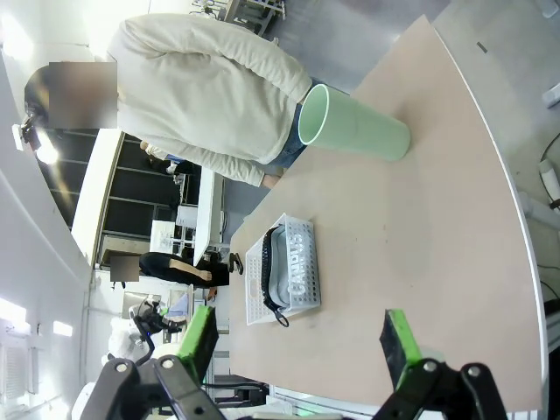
From the camera, how far is pixel (9, 121)?
a) 1.6 m b) 2.5 m c) 3.9 m
b)

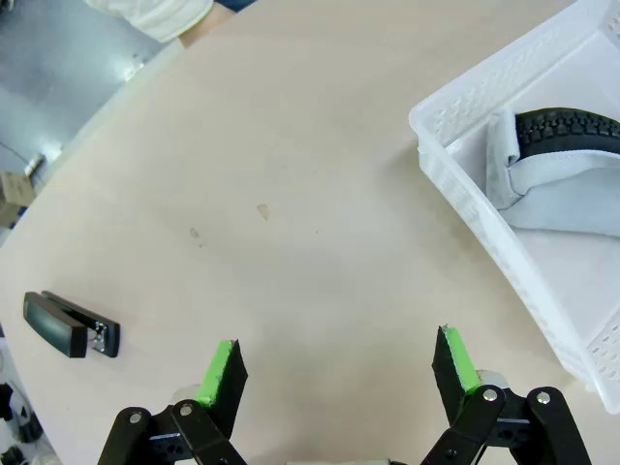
From the camera, how far is pixel (165, 348)?
a) 0.6 m b) 0.3 m
b)

